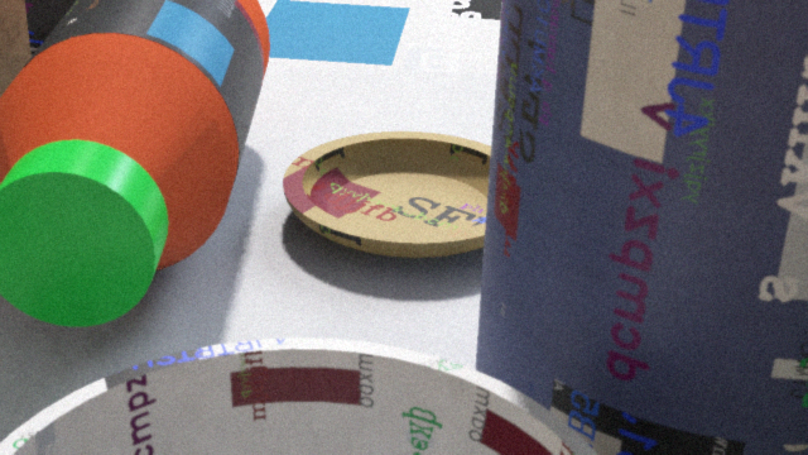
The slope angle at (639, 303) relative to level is 90°.
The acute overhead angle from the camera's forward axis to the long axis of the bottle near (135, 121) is 1°.
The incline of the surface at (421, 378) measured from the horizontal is 88°.
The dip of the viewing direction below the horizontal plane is 28°.
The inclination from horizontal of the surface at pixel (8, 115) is 56°.
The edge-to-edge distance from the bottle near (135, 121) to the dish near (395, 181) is 1.1 cm.
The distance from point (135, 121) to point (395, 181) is 8.2 cm.
